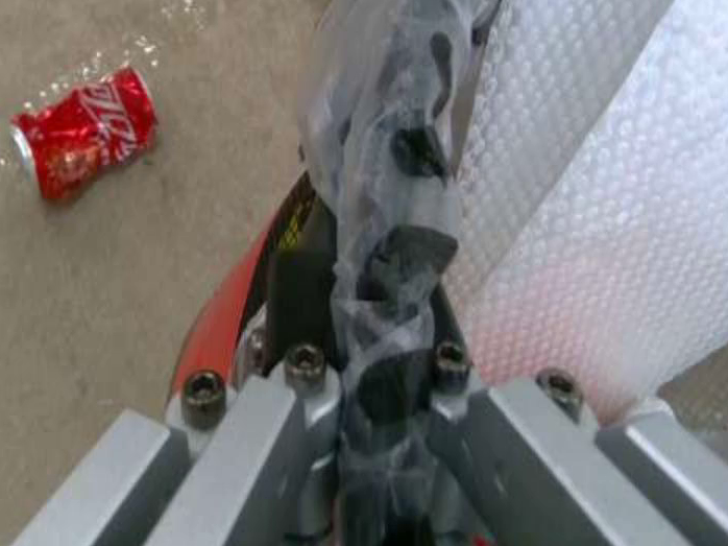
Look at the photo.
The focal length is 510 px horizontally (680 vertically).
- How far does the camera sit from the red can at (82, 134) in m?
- 0.470 meters
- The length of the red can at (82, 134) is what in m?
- 0.120 meters
